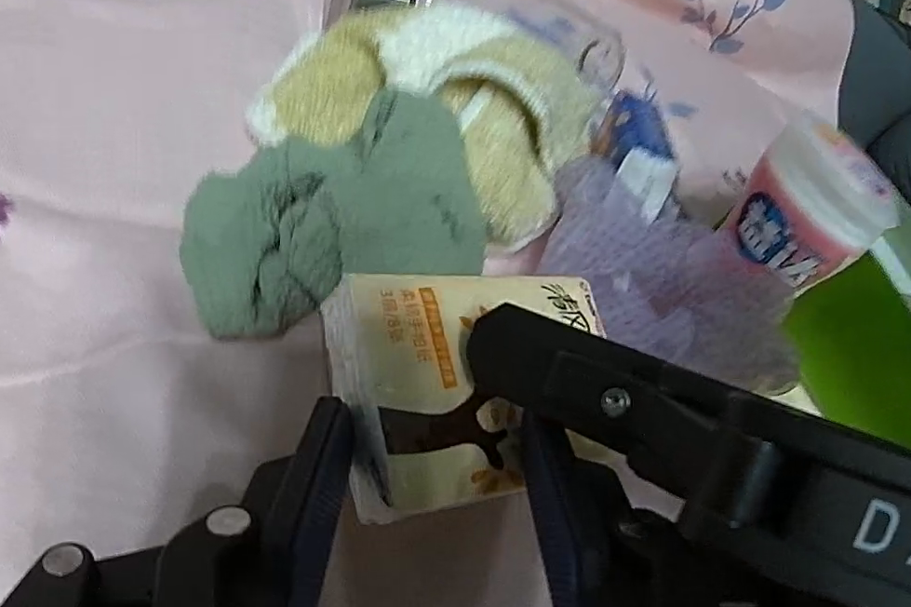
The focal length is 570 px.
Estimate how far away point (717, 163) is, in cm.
36.8
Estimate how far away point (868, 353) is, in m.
0.21
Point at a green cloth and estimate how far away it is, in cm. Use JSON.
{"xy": [384, 202], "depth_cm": 15.0}
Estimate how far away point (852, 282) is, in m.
0.22
